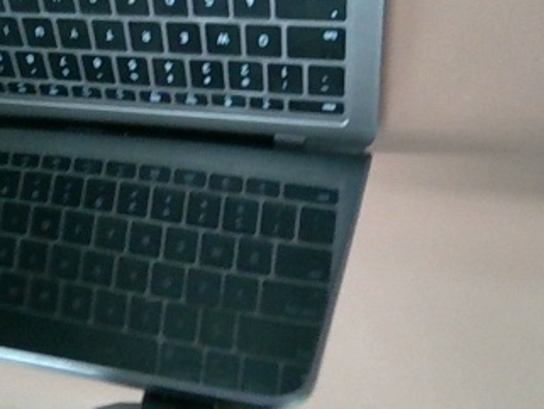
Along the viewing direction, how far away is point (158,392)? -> 13.6 cm.
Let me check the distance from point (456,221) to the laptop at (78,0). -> 21.6 cm.
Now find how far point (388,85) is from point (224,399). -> 19.6 cm.
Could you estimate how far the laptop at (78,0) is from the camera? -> 29.8 cm.
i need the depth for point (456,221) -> 34.1 cm.
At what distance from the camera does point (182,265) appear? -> 20.7 cm.
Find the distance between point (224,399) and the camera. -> 14.5 cm.
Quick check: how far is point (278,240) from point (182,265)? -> 3.6 cm.
